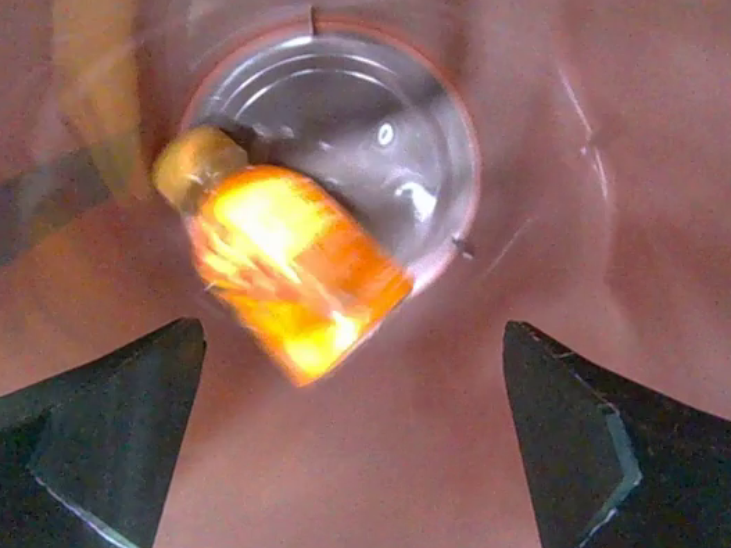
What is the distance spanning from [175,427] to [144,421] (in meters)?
0.019

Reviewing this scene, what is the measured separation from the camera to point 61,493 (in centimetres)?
8.5

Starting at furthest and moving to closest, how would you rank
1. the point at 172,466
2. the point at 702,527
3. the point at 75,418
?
1. the point at 172,466
2. the point at 75,418
3. the point at 702,527

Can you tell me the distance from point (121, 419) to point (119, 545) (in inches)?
0.96

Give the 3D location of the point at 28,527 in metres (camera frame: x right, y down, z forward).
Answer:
(-0.048, 0.036, 0.077)

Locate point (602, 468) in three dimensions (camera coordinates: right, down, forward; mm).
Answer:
(37, 31, 85)

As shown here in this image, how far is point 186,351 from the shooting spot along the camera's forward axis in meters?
0.140

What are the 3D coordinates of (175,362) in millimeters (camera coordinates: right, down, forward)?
(-46, 21, 132)

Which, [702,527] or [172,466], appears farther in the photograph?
[172,466]

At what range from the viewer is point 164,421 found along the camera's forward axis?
4.91 inches

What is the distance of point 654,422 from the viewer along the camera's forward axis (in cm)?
7.8

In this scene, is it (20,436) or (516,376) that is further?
(516,376)

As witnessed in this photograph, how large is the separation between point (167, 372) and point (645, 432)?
0.099 metres

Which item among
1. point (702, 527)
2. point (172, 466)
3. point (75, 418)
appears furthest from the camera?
point (172, 466)

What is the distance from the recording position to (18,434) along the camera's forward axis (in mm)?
75

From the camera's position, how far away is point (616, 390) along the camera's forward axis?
0.306 feet

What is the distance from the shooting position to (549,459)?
0.364 ft

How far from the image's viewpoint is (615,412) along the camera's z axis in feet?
0.271

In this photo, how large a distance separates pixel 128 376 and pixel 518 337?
0.090 m

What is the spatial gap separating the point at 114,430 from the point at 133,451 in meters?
0.010

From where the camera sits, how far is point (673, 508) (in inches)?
2.57

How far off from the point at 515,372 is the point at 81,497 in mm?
99
